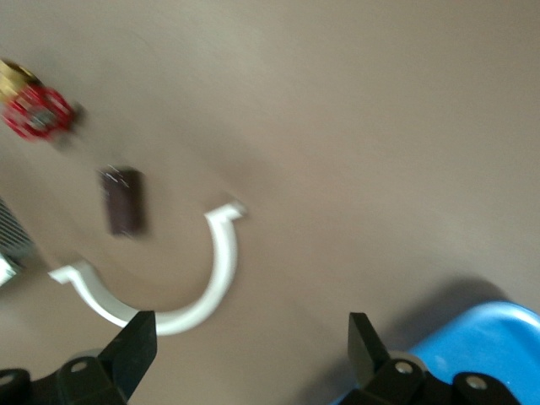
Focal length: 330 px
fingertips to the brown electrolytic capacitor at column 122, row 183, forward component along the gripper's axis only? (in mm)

The brown electrolytic capacitor at column 122, row 183 is 141 millimeters ahead.

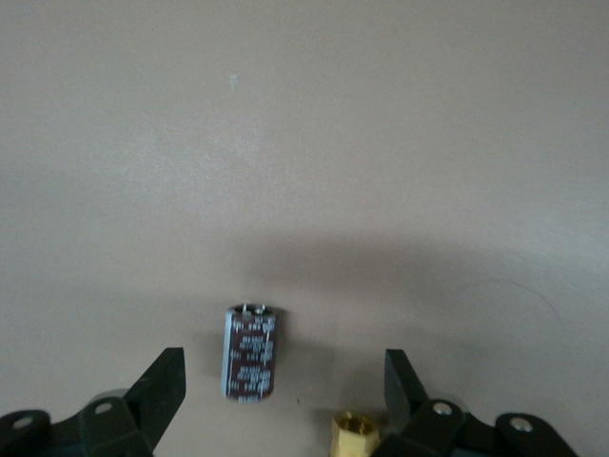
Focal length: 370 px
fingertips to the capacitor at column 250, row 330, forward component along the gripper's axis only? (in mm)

The capacitor at column 250, row 330 is 31 millimeters ahead.

